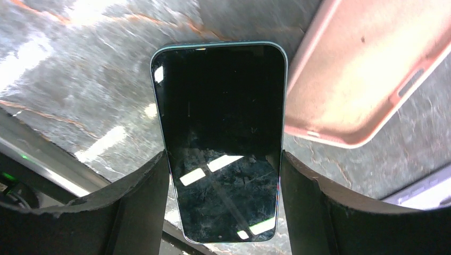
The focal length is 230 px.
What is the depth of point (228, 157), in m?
0.141
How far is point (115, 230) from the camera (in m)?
0.067
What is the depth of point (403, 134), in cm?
17.5
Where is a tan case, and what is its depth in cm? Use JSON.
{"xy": [376, 45], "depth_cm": 12.8}
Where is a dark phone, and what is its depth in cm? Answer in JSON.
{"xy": [218, 81], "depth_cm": 12.1}
